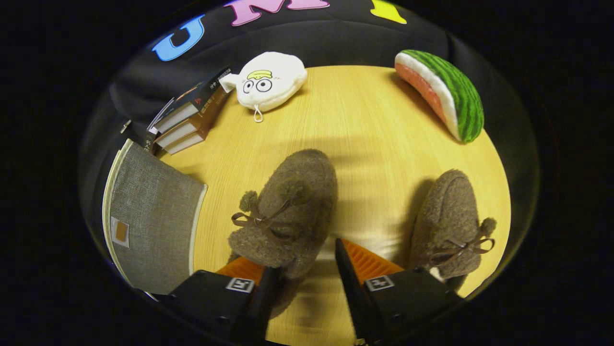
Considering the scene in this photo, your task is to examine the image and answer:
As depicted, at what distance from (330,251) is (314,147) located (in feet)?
0.56

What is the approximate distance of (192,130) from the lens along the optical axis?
267mm

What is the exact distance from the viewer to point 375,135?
0.23 m

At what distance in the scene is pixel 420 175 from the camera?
178 millimetres

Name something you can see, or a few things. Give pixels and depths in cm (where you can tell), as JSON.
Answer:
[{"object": "white plush pouch", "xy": [268, 82], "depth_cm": 23.6}, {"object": "table", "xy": [364, 125], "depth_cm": 24.4}, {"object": "watermelon slice toy", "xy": [443, 93]}]

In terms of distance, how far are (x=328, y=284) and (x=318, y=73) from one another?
21.82 inches

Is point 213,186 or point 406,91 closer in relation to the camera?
point 213,186

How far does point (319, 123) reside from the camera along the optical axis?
0.871ft

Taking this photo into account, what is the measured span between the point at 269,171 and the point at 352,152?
0.13 meters

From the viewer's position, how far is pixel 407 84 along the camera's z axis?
29.9 centimetres

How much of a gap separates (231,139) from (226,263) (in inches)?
10.58

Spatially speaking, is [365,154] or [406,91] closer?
[365,154]

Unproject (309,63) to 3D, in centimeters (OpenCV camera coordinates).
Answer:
(-0.6, -51.1, 44.9)

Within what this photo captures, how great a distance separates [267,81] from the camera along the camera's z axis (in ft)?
0.77

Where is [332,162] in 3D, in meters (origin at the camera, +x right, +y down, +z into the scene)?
(0.030, -0.028, 0.221)

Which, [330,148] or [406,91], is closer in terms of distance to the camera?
[330,148]

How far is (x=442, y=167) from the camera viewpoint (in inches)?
6.81

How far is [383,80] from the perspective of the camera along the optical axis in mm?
318
